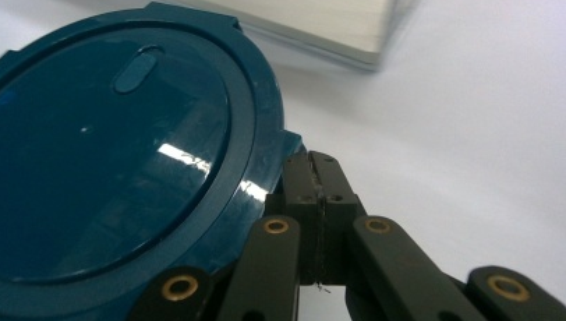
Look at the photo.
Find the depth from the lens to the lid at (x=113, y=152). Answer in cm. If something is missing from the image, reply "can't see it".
The depth is 11.6 cm.
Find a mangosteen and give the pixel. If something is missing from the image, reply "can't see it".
can't see it
